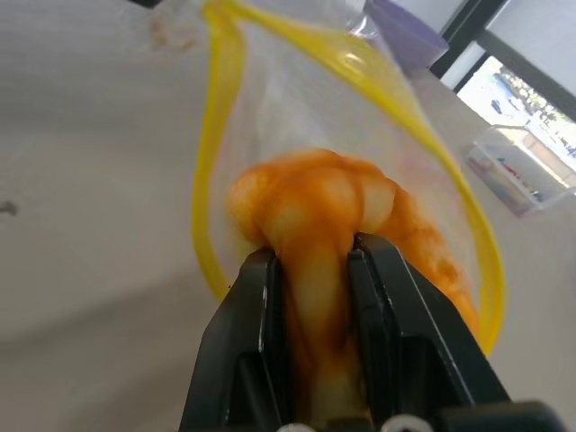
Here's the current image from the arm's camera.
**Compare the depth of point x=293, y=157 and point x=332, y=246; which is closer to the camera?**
point x=332, y=246

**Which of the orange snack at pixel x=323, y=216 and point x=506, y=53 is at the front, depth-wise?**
the orange snack at pixel x=323, y=216

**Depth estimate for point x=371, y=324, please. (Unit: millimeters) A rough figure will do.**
63 millimeters

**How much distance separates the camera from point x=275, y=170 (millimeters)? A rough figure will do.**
94 millimeters

